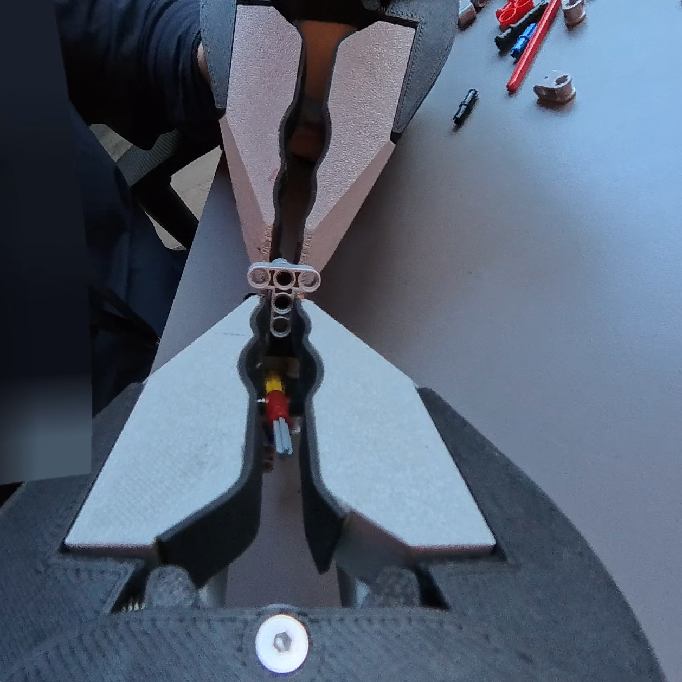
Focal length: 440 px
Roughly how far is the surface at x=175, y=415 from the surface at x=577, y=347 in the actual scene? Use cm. 13.0 centimetres
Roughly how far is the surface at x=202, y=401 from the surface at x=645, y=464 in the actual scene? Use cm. 12.2 centimetres
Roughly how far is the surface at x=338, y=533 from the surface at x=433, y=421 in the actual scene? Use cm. 3.1 centimetres
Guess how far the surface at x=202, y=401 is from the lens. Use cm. 8.7 centimetres
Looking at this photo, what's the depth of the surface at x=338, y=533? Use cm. 7.0 centimetres
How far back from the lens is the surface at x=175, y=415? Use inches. 3.3 inches
